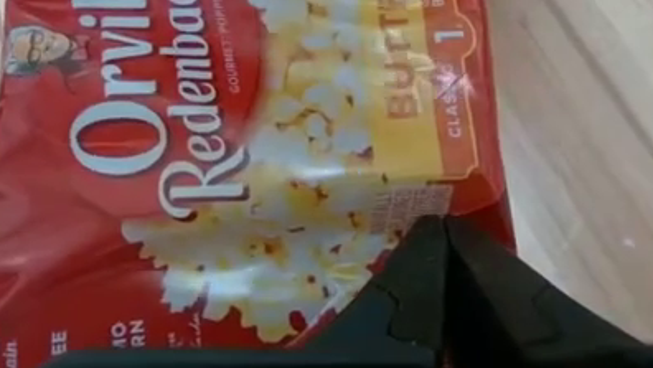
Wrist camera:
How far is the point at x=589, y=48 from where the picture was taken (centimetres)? 12.0 cm.
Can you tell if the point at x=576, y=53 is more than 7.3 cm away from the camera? Yes.
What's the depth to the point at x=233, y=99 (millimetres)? 104 mm.
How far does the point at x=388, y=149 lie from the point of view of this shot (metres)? 0.099 m.
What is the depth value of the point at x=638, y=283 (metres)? 0.106 m.
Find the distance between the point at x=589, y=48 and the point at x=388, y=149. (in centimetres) 6.1 cm.
